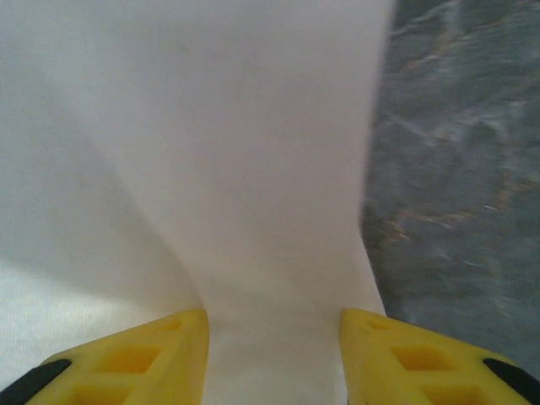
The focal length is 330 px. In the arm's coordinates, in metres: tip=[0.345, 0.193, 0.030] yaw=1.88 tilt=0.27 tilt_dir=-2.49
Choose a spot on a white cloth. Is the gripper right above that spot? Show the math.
White cloth: at (184, 147)
Going straight down, the gripper lands at: (278, 299)
Error right in the picture ≈ -0.028 m
Error up in the picture ≈ 0.049 m
Picture right, in the arm's axes = (cos(yaw), sin(yaw)) = (cos(1.88), sin(1.88)) = (-0.304, 0.953)
Picture up, in the arm's axes = (-sin(yaw), cos(yaw)) = (-0.953, -0.304)
Move = error right × picture right + error up × picture up = -0.028 × (-0.304, 0.953) + 0.049 × (-0.953, -0.304) = (-0.038, -0.042) m
Goal = tip + move = (0.345, 0.193) + (-0.038, -0.042) = (0.307, 0.151) m
Distance to move = √((-0.038)² + (-0.042)²) = 0.057 m
Lined up (within 0.02 m)? 0.057 ≥ 0.02, so no
